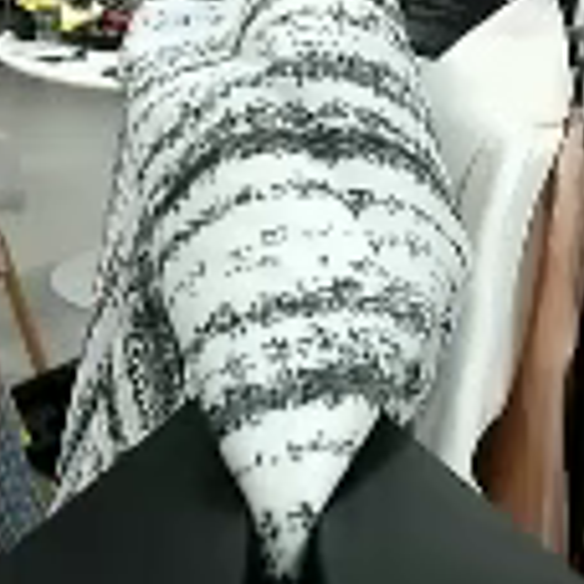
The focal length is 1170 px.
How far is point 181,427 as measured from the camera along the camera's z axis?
12.5 cm

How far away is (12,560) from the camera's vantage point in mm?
107

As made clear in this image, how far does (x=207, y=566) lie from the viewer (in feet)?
0.364

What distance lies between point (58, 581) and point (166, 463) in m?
0.016

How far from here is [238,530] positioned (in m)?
0.112

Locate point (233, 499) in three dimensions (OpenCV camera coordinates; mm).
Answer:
(-6, 21, 118)

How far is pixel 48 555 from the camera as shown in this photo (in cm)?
10.5

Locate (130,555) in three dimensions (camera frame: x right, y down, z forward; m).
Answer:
(-0.014, 0.023, 0.102)

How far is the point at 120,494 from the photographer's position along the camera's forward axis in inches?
4.28

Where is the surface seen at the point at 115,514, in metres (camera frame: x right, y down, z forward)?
(-0.016, 0.020, 0.105)

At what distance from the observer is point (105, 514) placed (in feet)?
0.344

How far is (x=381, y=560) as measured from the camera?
0.324ft

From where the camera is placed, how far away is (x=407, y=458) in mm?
117
